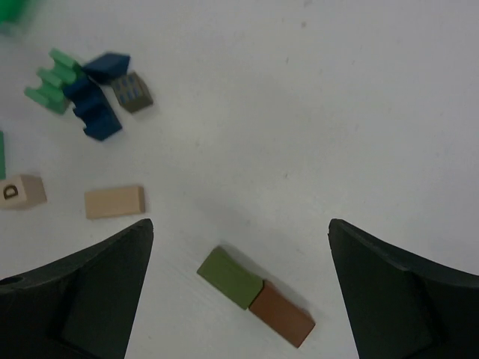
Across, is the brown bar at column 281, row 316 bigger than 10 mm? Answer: Yes
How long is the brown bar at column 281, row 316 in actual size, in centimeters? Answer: 5.8 cm
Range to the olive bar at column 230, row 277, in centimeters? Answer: 27.5 cm
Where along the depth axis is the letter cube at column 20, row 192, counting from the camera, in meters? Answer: 0.293 m
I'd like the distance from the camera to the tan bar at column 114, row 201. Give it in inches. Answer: 12.0 in
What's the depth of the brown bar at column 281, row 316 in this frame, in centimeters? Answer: 27.2 cm
